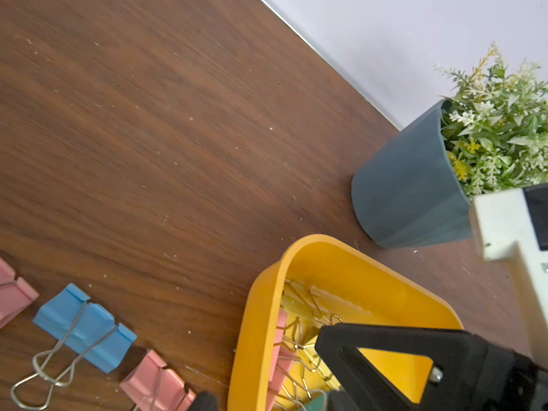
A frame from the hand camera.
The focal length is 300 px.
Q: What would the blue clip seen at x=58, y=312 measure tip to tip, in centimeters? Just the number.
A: 5.1
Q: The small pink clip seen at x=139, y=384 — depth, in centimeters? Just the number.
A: 17.8
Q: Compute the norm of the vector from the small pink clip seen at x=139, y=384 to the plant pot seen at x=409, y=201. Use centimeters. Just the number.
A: 27.1
